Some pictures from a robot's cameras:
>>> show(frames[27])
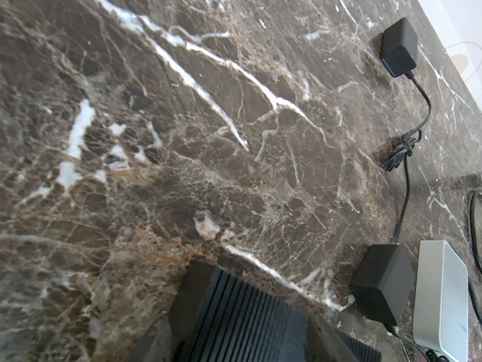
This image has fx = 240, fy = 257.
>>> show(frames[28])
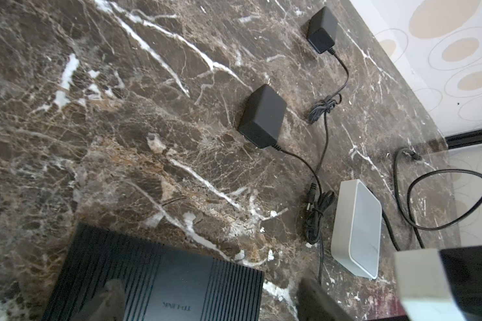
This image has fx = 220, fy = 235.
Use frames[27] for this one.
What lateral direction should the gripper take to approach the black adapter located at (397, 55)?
right

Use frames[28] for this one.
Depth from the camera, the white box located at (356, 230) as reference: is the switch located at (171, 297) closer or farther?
closer

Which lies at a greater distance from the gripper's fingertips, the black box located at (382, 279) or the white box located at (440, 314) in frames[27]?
the white box

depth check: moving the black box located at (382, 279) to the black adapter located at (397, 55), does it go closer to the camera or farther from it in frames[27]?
farther

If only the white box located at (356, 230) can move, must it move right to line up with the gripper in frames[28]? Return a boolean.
false

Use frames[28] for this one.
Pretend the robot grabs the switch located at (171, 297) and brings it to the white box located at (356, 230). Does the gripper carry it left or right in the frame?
right

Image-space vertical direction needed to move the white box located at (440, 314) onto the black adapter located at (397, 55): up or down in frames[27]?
up

